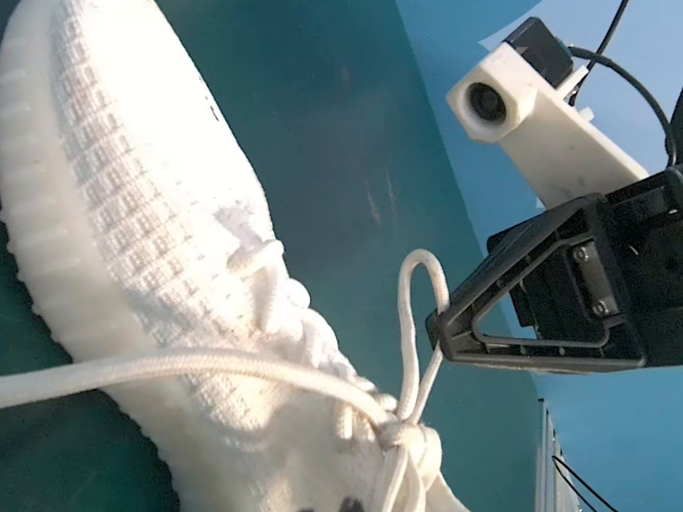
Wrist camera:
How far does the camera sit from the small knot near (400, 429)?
12.5 cm

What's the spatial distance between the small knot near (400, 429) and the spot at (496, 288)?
9.9 cm

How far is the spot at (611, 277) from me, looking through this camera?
20.5 cm

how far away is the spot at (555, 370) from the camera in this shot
21.8 cm

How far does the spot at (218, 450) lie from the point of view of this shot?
12.8 cm

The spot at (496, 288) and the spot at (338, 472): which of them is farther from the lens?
the spot at (496, 288)

